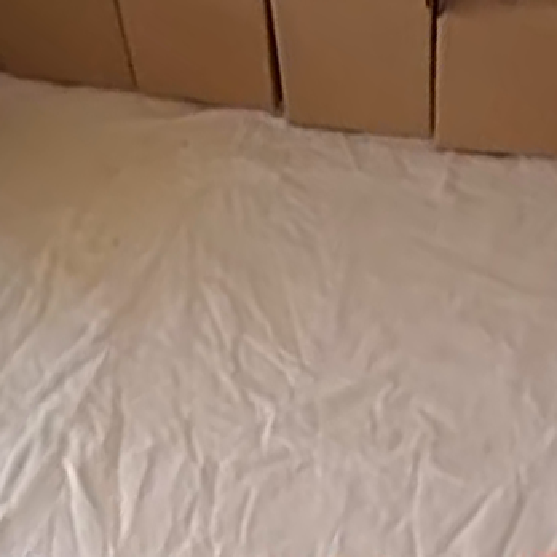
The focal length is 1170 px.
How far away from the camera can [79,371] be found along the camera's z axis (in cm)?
77.6

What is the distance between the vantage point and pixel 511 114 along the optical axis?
0.81 meters

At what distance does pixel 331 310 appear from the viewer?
2.572ft

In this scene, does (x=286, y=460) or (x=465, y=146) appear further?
(x=465, y=146)

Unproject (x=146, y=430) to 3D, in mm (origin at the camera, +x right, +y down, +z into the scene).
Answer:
(-82, 95, 745)

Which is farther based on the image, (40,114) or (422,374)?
(40,114)

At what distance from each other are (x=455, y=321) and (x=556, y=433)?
0.10 meters

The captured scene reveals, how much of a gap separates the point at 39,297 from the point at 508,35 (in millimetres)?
360

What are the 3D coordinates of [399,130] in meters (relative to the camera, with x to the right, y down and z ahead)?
(0.089, -0.109, 0.856)

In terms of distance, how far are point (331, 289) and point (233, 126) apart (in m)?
0.17

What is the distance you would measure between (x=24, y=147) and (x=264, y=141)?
0.18 m

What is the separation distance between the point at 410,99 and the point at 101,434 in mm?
314

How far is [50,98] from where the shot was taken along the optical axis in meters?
0.93

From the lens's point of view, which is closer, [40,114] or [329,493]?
[329,493]

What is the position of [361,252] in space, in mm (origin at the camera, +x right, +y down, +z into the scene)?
(58, -18, 809)

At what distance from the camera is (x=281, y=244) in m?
0.82

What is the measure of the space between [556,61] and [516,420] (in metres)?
0.24

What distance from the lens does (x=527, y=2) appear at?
0.76 metres

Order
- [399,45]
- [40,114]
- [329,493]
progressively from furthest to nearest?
[40,114] > [399,45] > [329,493]

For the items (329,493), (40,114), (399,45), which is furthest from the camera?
(40,114)

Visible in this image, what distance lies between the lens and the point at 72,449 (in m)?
0.74

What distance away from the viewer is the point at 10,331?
0.80 m

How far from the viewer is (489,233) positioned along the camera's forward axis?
2.671ft
